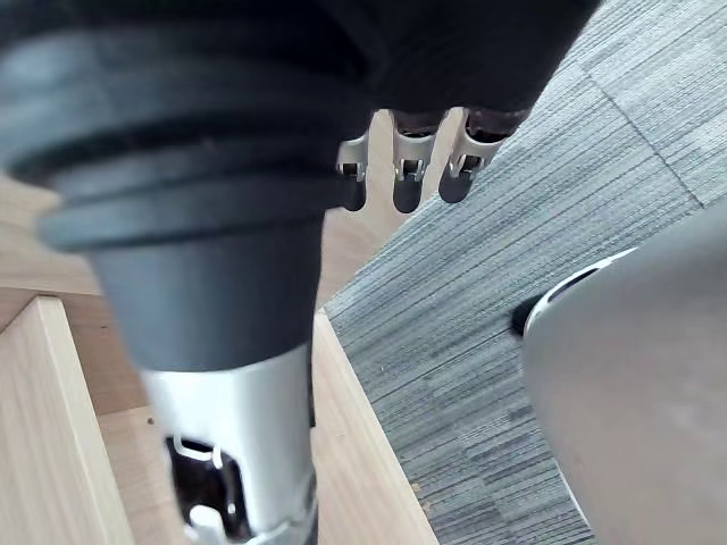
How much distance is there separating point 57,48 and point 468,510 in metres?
0.68

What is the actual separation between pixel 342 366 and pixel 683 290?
554 mm

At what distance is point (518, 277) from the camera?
56.1 centimetres

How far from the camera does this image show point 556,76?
1.865 feet

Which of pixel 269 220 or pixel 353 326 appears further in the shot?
pixel 353 326

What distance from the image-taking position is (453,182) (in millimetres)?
175

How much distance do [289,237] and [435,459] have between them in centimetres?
62.6

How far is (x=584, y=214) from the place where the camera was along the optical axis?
531mm

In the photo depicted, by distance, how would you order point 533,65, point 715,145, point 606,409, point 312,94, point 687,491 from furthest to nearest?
point 715,145
point 606,409
point 687,491
point 533,65
point 312,94

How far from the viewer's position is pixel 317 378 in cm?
62.6

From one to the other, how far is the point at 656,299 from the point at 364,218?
0.40m

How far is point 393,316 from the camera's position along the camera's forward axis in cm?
64.0

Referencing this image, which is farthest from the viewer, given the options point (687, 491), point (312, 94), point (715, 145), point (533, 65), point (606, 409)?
point (715, 145)

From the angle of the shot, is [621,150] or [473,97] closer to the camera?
[473,97]

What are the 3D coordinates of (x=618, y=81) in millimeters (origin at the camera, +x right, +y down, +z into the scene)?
(416, -325, 528)

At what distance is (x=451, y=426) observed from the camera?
57.9cm

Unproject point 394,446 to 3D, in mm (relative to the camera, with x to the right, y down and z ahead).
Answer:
(72, 287, 613)

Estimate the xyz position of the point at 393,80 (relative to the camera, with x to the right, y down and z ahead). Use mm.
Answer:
(8, -42, 69)

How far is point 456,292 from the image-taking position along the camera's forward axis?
59.8cm

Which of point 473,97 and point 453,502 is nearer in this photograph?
point 473,97

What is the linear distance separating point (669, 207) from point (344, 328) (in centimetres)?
55.1

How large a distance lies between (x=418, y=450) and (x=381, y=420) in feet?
0.27

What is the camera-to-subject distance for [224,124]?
0.144ft
